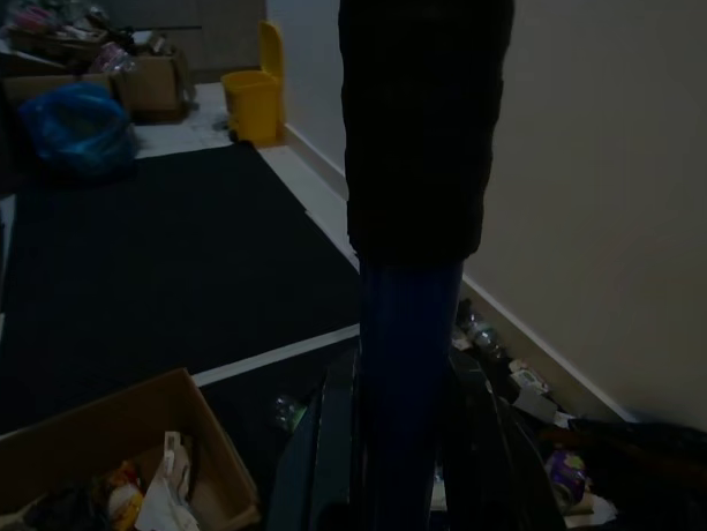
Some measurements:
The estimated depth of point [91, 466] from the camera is 798 millimetres.
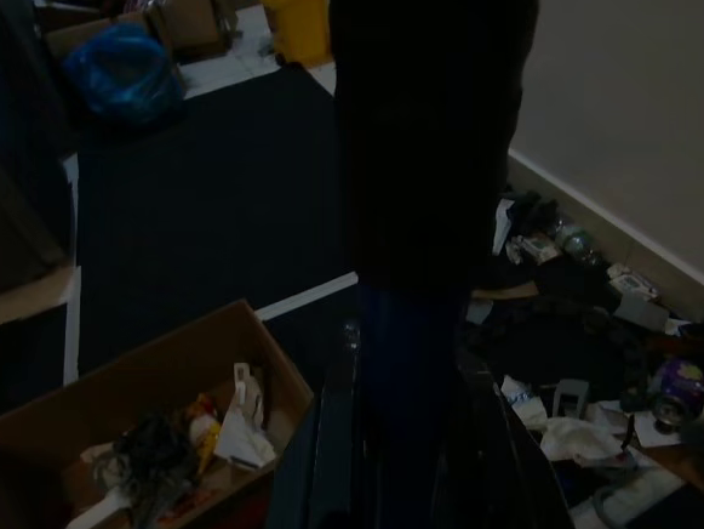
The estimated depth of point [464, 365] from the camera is 85 millimetres.
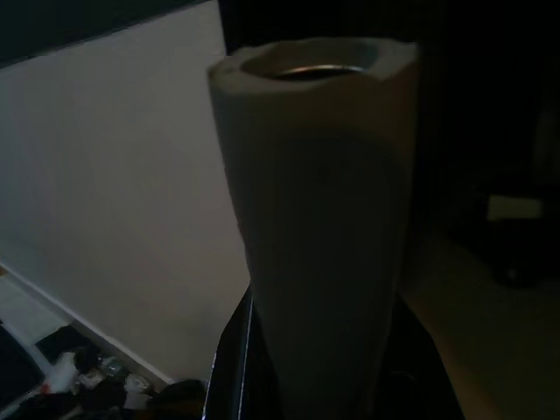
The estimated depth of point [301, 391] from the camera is 66 millimetres.
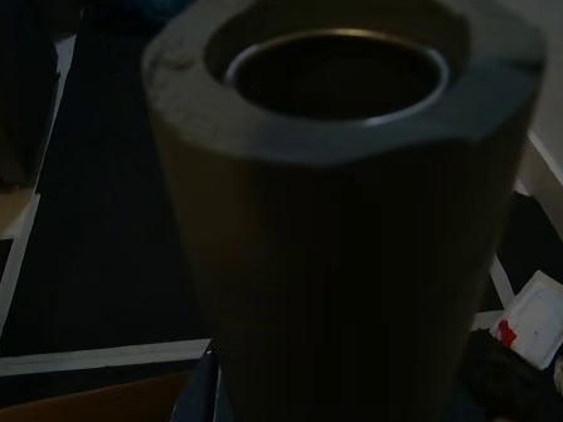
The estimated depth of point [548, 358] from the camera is 858 millimetres.
